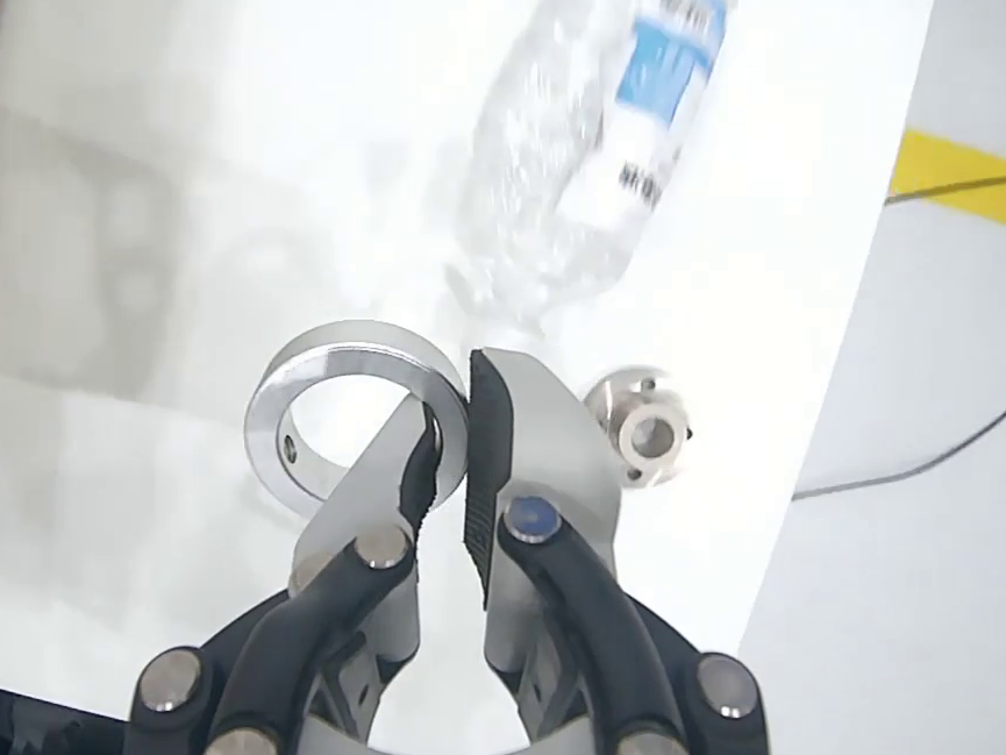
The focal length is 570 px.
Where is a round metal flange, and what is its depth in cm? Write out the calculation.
Location: (639, 408)
Edge pixels: (619, 370), (670, 479)
Span in pixels = sqrt((670 - 619)^2 + (479 - 370)^2) = 120 px
Actual span ≈ 5.7 cm
Depth = focal length * actual span / span in pixels = 570 * 5.7 / 120 = 27.1 cm
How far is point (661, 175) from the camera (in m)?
0.206
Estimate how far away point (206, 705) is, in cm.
6.6
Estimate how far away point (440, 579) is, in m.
0.280
